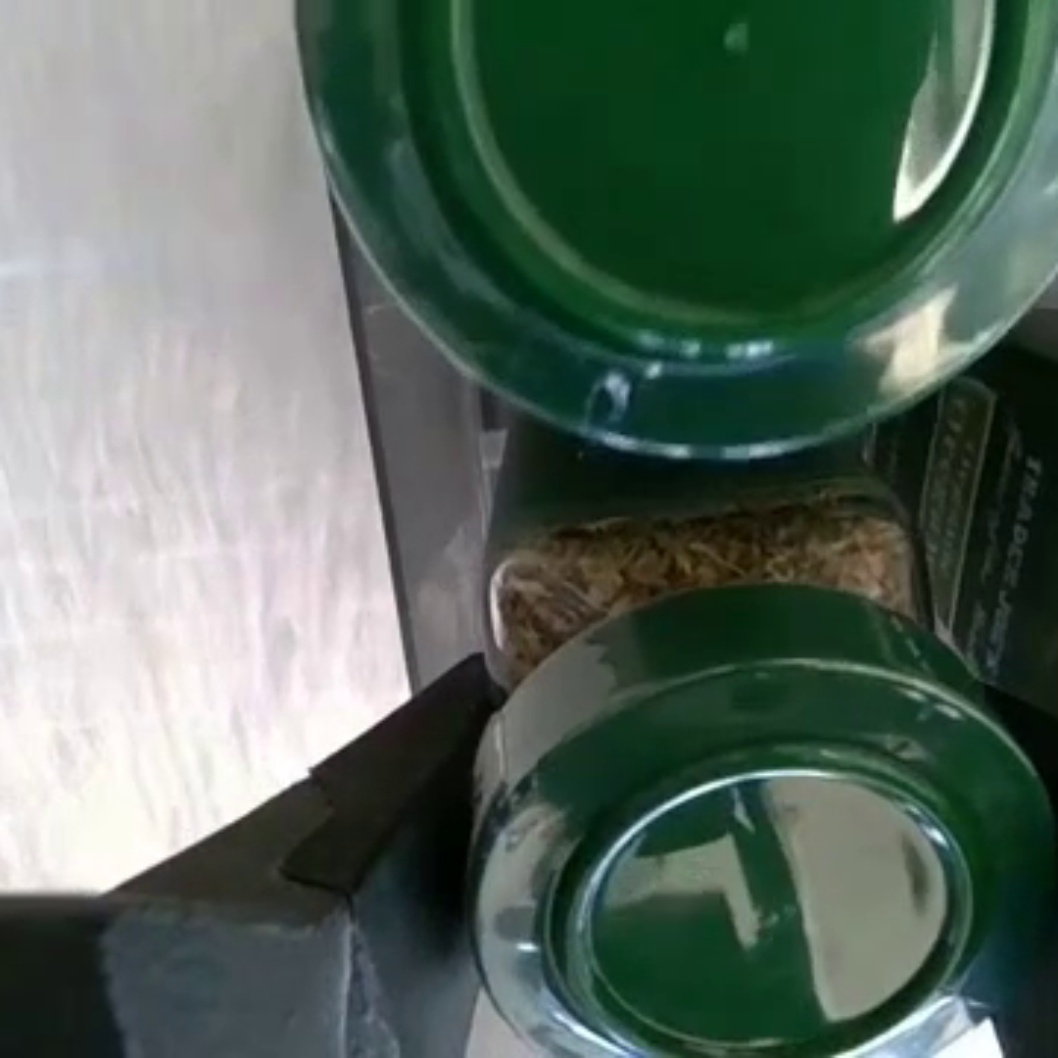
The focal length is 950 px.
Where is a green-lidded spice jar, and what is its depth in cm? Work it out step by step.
Pixel: (762, 850)
Endpoints: (480, 821), (1050, 821)
Size in the image = 1050 - 480 = 570 px
Actual size ~ 4.1 cm
Distance from the camera = focal length * actual size / size in the image = 950 * 4.1 / 570 = 6.8 cm
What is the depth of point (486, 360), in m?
0.06
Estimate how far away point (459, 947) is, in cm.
8.5
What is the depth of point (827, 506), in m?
0.09
